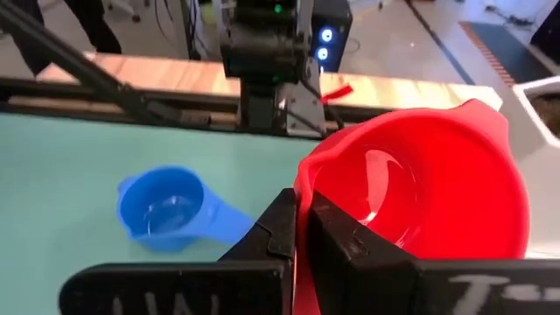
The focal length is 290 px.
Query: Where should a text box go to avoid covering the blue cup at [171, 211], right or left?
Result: Right.
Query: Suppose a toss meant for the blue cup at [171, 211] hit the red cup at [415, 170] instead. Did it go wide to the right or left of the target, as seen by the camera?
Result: Right.
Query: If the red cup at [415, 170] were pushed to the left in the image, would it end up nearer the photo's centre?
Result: Yes.
